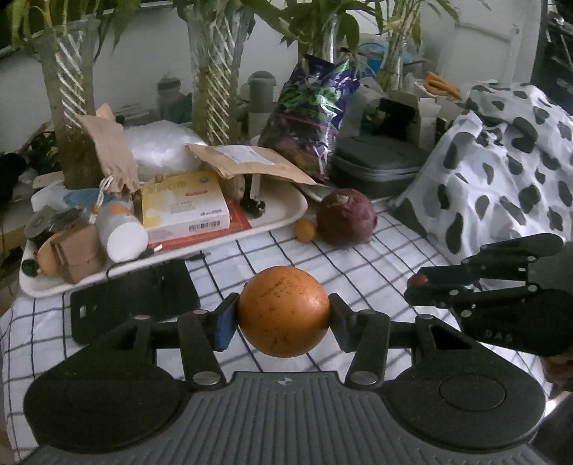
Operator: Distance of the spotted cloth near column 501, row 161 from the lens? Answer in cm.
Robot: I'd estimate 37.9 cm.
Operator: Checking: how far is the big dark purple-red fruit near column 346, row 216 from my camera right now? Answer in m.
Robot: Approximately 0.313 m.
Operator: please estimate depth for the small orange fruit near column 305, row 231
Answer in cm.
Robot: 34.1 cm from the camera.
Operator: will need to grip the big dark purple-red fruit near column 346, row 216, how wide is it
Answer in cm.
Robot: That'd be about 7.8 cm.
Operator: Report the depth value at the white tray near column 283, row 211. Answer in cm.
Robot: Maybe 38.7 cm.
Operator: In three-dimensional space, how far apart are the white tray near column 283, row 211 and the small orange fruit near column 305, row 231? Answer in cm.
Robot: It comes to 6.2 cm.
